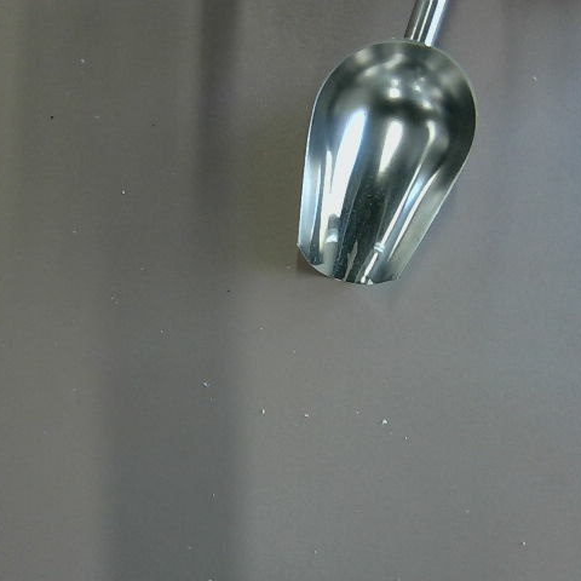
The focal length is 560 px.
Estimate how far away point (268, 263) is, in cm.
37.3
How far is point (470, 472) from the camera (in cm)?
36.9
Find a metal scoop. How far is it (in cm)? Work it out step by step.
Location: (392, 120)
Opposite edges: (310, 126), (467, 152)
Span in the image = sqrt((467 - 310)^2 + (152 - 126)^2) = 159 px
Real span: about 9.4 cm
Distance from the camera = focal length * real span / span in the image = 560 * 9.4 / 159 = 33.1 cm
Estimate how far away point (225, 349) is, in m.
0.375
